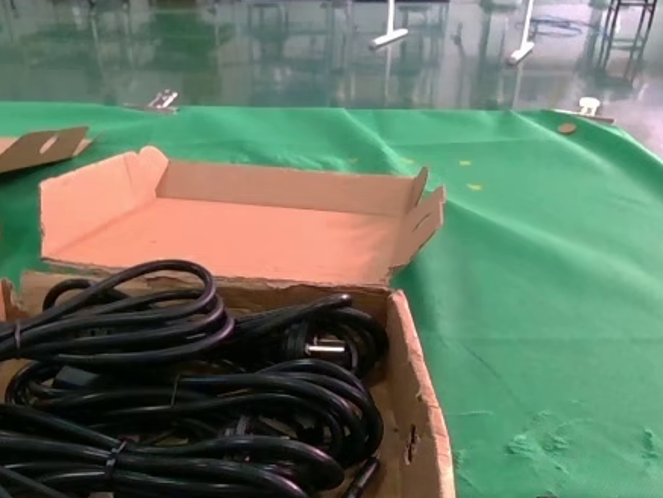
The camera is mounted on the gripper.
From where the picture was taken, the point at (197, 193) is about fifty-three centimetres away.
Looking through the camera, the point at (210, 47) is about three hundred fifty-six centimetres away.
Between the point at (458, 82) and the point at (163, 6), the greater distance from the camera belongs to the point at (163, 6).
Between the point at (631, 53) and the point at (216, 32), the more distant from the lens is the point at (216, 32).
